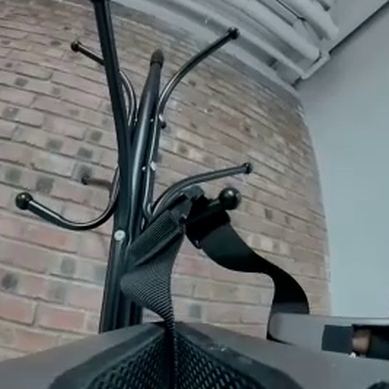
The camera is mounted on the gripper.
**distance from camera to the spot at pixel (x=262, y=57)?
A) 51 in
B) 23 in**
A) 51 in

**In the actual world, the spot at pixel (x=262, y=57) is how far from the spot at pixel (x=191, y=146)?
A) 40 in
B) 86 in**
A) 40 in

**Is the spot at pixel (x=60, y=305) more in the foreground than the spot at pixel (x=245, y=383)?
A) No
B) Yes**
A) No

**Camera-wise, the spot at pixel (x=258, y=192) or the spot at pixel (x=202, y=38), which is closer?
A) the spot at pixel (x=202, y=38)
B) the spot at pixel (x=258, y=192)**
B) the spot at pixel (x=258, y=192)

**What's the camera depth reading for the spot at pixel (x=191, y=146)?
A) 11 in
B) 47 in
C) 18 in
D) 29 in**
D) 29 in

**So how far away from us is the spot at pixel (x=191, y=150) in this picture?
A) 28 in
B) 19 in
C) 8 in
D) 12 in**
A) 28 in

